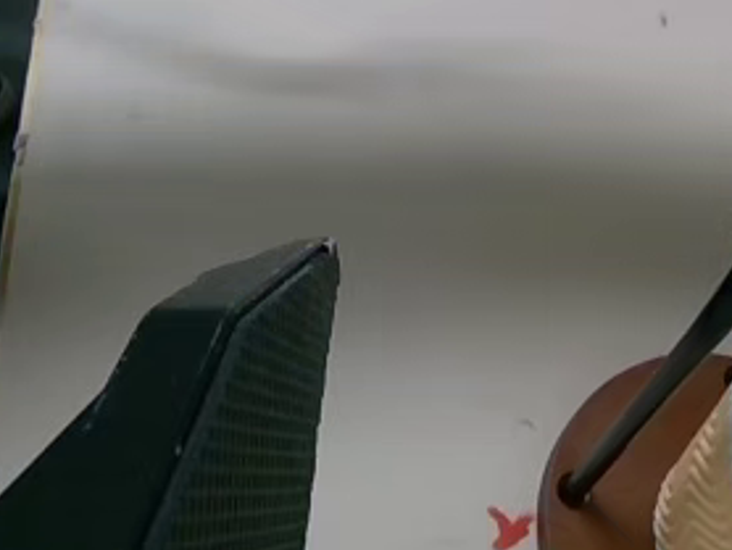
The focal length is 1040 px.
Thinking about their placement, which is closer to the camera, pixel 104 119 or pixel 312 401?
pixel 312 401

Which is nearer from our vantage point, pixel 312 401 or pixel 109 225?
pixel 312 401

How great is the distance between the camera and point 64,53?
0.345 meters

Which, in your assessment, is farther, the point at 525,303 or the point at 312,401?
the point at 525,303

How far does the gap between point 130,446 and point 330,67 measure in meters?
0.292

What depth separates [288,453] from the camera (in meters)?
0.090

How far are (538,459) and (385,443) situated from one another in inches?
1.70

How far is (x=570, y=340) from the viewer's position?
0.312 m

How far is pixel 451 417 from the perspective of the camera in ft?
0.979

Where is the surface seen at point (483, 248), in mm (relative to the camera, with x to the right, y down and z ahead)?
(37, -8, 324)

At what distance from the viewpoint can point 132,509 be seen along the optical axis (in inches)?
2.62

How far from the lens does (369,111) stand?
34.4 centimetres

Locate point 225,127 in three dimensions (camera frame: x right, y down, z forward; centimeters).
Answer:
(-4.4, -4.7, 33.7)

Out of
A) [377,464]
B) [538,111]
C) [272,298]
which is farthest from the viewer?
[538,111]

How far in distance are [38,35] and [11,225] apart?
0.071 m

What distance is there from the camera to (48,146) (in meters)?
0.329

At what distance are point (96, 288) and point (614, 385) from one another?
5.91 inches

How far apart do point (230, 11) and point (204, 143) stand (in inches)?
2.17

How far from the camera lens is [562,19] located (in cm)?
37.2

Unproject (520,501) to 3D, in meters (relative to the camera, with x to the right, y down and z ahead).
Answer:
(0.043, 0.062, 0.290)

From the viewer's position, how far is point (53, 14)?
1.156 feet

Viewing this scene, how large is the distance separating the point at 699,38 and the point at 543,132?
0.274ft

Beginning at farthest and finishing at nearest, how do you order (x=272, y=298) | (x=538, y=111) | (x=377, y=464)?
(x=538, y=111) > (x=377, y=464) > (x=272, y=298)
